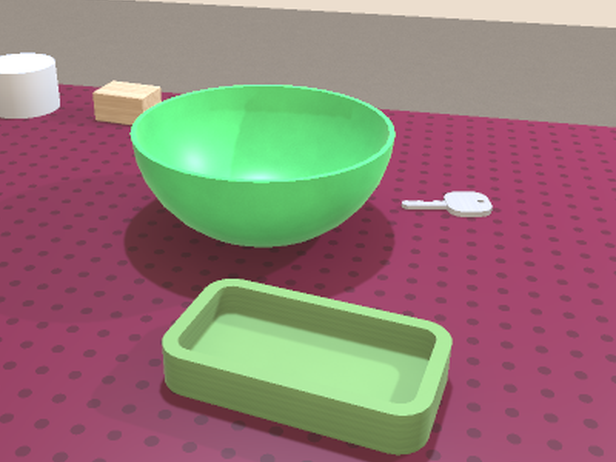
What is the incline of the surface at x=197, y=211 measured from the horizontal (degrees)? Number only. 66
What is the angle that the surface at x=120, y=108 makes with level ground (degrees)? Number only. 90
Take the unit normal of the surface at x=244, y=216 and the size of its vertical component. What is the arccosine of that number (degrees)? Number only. 69
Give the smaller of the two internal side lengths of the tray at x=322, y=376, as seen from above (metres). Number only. 0.052
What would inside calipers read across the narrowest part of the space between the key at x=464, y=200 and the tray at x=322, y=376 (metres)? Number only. 0.138
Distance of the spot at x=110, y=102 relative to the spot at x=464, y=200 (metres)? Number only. 0.282
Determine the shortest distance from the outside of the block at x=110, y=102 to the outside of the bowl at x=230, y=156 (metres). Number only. 0.107
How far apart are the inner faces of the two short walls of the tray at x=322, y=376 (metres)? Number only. 0.103
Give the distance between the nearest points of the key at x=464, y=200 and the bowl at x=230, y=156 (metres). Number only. 0.032
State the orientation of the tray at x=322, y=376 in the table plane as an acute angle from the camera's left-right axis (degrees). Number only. 20
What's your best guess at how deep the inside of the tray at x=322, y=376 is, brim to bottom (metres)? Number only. 0.013
